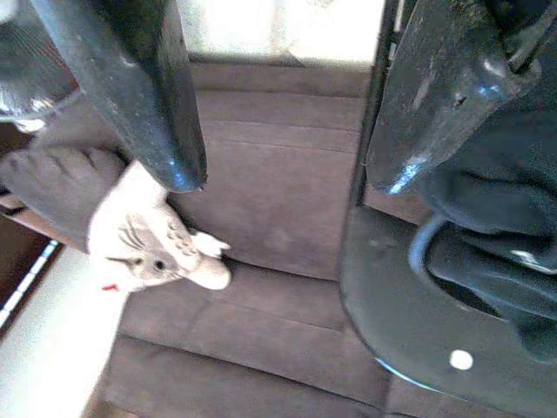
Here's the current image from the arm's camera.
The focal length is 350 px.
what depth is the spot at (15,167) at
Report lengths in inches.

19 inches

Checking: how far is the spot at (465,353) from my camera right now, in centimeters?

23 centimeters

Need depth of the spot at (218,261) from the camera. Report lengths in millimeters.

695 millimeters

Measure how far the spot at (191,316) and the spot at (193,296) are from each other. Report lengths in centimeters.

4 centimeters

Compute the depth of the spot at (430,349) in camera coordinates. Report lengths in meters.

0.24 meters

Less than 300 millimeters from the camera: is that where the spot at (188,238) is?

nope

